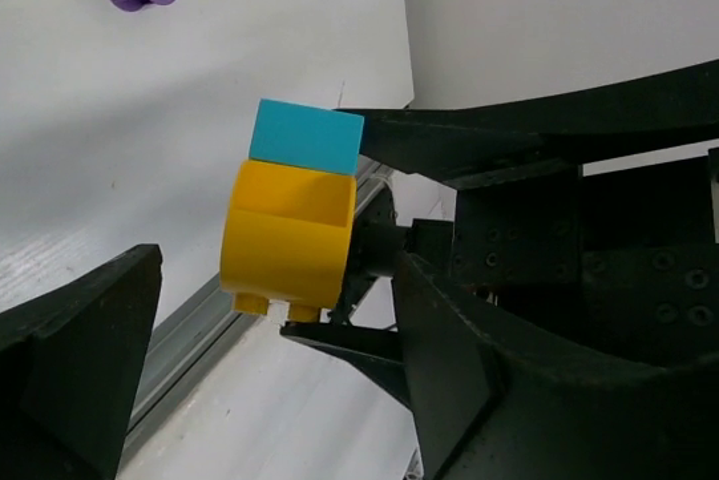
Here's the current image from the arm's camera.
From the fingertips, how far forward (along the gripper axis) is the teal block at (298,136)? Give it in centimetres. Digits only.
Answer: 2.9
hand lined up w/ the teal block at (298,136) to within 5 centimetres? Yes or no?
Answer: Yes
